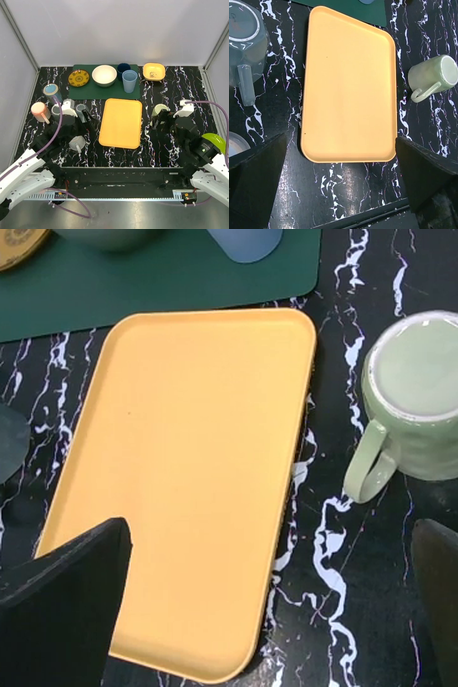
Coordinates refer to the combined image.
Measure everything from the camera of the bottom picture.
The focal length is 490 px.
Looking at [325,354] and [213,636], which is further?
[325,354]

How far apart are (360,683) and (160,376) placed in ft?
1.027

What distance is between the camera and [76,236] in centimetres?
50.2

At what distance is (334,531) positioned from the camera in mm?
351

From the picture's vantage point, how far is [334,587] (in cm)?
33.8

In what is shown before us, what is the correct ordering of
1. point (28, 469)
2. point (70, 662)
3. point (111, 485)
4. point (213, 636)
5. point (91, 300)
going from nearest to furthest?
1. point (70, 662)
2. point (213, 636)
3. point (111, 485)
4. point (28, 469)
5. point (91, 300)

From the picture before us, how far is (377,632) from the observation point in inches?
12.43

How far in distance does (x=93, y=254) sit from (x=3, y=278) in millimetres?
138

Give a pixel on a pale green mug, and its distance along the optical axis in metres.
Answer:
(435, 396), 0.263 metres

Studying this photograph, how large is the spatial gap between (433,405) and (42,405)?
1.323 feet

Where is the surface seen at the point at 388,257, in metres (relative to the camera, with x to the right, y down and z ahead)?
(0.137, -0.173, 0.410)

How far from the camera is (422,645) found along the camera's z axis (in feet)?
0.990

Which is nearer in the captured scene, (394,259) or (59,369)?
(394,259)

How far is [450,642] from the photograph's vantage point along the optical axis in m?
0.113

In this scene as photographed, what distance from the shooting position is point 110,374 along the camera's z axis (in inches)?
19.39

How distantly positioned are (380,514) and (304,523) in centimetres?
5.7

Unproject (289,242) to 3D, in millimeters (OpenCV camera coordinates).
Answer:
(57, -203, 458)

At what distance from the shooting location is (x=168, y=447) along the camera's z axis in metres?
0.435
